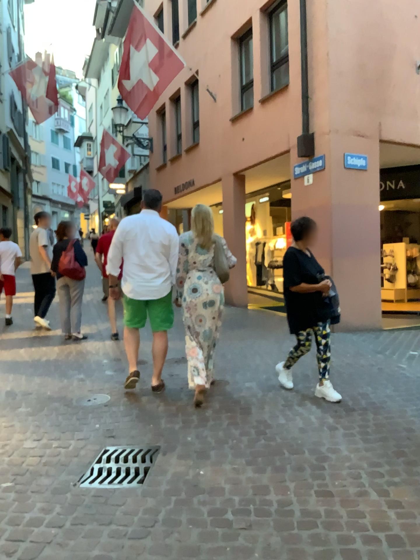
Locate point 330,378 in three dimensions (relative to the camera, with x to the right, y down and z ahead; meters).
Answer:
(1.08, 0.93, 4.20)

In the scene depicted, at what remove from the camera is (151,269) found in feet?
13.1

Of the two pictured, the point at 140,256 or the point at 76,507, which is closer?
the point at 76,507

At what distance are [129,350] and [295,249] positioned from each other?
5.52ft

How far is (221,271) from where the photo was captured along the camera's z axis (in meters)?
4.09

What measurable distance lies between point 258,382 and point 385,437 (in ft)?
4.56

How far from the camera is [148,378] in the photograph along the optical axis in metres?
4.12

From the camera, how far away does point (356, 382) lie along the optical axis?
13.4 feet

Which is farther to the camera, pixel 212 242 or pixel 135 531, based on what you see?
pixel 212 242

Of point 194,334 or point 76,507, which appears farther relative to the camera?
point 194,334

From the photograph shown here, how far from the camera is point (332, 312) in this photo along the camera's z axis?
3.86 m

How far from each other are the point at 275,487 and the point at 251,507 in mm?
224

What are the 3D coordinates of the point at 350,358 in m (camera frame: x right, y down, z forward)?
(1.44, 0.86, 4.79)

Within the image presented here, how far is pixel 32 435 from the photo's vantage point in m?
3.18

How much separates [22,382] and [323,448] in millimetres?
2767

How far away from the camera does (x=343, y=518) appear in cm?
216

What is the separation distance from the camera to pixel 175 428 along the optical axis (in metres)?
3.28

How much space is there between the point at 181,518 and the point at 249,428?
111 cm

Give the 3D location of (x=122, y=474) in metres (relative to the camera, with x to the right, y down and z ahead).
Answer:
(-0.48, 1.12, 2.62)

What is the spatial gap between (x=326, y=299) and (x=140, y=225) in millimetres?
1670

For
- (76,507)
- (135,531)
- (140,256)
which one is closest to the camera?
(135,531)

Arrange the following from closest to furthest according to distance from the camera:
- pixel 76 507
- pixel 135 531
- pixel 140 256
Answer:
pixel 135 531, pixel 76 507, pixel 140 256

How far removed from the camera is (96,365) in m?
4.86
